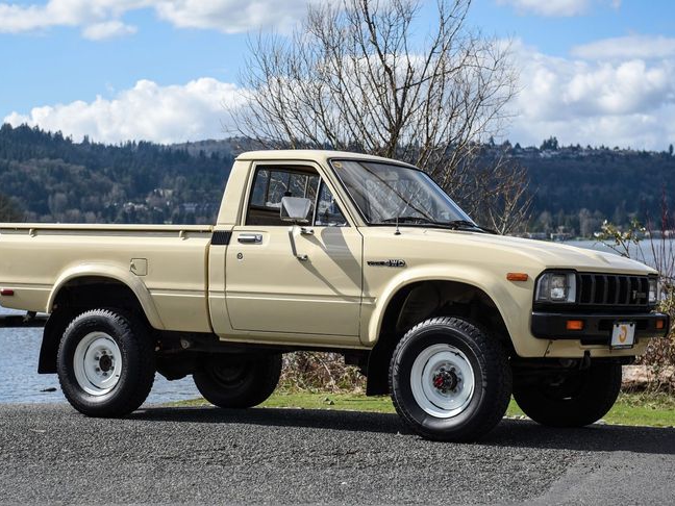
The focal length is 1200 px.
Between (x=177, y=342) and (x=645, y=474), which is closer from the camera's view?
(x=645, y=474)

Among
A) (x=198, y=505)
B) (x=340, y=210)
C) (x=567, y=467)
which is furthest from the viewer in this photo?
(x=340, y=210)

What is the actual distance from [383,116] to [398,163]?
7930 millimetres

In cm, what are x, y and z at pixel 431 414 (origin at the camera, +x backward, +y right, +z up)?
(-866, 68, -117)

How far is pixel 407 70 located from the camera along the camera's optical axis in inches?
696

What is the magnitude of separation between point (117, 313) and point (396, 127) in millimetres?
8279

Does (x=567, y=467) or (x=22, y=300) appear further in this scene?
(x=22, y=300)

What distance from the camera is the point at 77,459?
25.9 ft

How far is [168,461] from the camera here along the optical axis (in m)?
7.80

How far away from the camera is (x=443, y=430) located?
8.55 meters

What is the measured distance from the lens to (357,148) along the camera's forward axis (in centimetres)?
1799

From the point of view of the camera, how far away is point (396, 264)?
8.76 m

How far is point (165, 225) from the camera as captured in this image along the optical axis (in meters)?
9.94

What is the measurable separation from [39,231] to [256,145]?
855cm

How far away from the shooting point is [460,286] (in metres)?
8.84

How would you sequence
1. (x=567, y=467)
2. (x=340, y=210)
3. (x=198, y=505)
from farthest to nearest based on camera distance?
(x=340, y=210), (x=567, y=467), (x=198, y=505)

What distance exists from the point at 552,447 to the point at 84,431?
353 centimetres

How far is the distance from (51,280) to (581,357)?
4.65 metres

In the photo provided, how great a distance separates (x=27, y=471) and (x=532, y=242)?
4.05 m

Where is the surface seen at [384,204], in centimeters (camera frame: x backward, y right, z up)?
(-932, 37, 38)

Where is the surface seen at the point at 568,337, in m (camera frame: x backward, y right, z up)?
(-8.26, 1.59, -0.58)

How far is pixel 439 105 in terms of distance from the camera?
17.8 m

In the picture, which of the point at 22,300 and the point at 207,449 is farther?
the point at 22,300
